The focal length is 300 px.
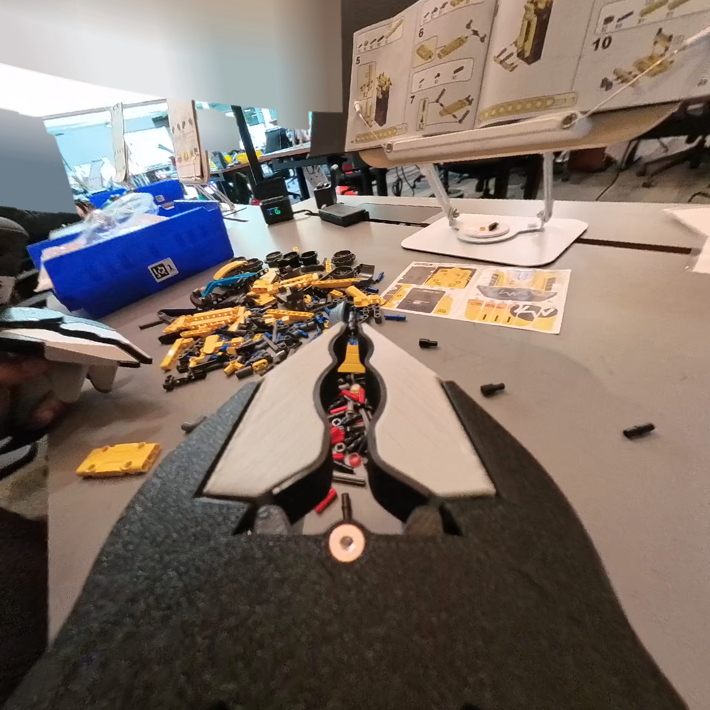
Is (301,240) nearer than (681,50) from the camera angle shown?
No

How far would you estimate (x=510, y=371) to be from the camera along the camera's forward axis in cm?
23.8

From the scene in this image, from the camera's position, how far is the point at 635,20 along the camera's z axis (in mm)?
230

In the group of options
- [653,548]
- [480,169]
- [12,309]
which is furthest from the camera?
[480,169]

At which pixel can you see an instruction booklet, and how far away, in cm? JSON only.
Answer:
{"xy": [461, 69], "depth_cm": 30.9}

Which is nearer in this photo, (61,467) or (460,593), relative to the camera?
(460,593)

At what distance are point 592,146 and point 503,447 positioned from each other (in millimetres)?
345

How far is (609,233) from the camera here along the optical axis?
389 mm

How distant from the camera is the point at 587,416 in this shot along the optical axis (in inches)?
7.70

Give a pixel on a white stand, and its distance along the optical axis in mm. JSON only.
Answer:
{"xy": [499, 238], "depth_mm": 424}

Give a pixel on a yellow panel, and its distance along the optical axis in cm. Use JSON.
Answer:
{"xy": [119, 459], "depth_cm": 23.0}

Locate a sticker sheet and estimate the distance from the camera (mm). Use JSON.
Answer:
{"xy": [480, 296], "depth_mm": 331}

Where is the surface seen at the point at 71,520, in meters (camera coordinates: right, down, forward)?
(-0.195, 0.113, 0.204)

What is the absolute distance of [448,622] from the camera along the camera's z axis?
0.142 ft

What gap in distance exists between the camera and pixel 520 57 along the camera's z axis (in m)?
0.274

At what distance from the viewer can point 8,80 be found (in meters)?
3.901

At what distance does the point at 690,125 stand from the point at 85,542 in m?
2.215

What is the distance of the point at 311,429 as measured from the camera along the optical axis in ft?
0.260

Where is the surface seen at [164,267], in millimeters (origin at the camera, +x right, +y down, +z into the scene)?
(-336, -154, 525)

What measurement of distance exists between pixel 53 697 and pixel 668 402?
287 mm

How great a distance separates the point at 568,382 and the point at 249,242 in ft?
2.188

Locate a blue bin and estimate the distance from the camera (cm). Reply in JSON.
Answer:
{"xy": [127, 261], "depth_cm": 48.0}
